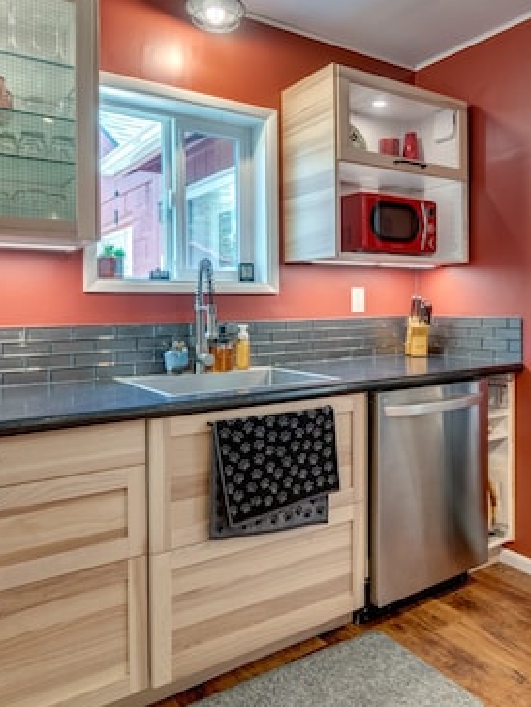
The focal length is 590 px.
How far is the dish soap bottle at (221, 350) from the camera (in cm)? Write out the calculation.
Edge pixels: (222, 324), (221, 371)
Real size: about 19.6 cm
Size in the image = sqrt((222 - 221)^2 + (371 - 324)^2) = 47 px
Distance = focal length * real size / size in the image = 590 * 19.6 / 47 = 246.0 cm
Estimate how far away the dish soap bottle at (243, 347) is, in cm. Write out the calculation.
Edge pixels: (242, 324), (242, 370)
Real size: about 19.6 cm
Size in the image = 370 - 324 = 46 px
Distance = focal length * real size / size in the image = 590 * 19.6 / 46 = 251.4 cm
